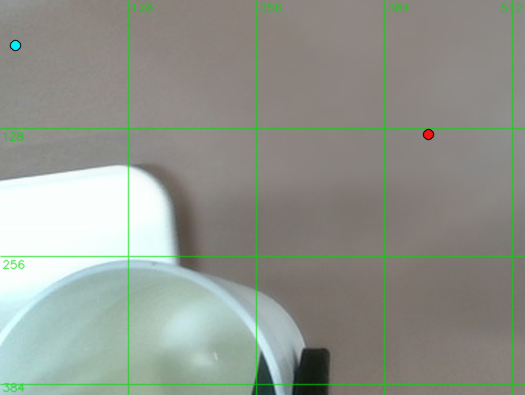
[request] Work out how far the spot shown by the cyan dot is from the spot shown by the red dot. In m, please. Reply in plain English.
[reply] roughly 0.28m
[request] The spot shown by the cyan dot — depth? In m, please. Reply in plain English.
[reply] Estimated at 0.40m.
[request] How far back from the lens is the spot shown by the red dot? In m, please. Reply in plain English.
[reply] Around 0.33m.
